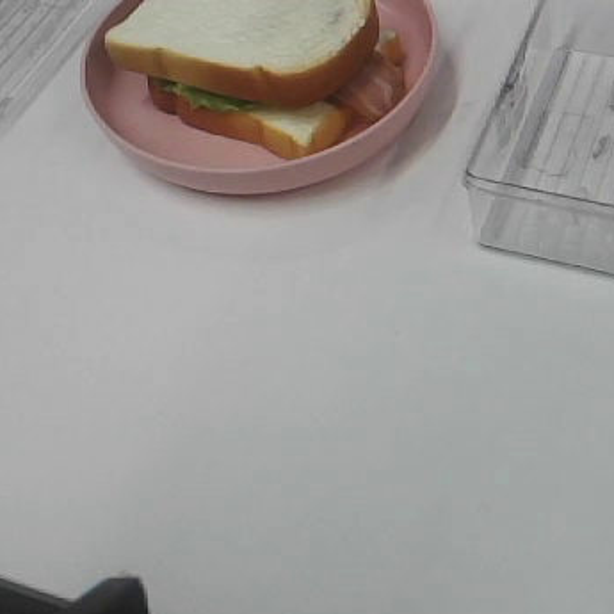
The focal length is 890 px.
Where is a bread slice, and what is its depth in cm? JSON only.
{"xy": [267, 52], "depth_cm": 46.8}
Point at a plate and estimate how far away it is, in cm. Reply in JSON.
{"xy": [193, 159], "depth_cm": 49.7}
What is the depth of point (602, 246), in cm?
43.7
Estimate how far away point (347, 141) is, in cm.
46.4
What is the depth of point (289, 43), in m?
0.472
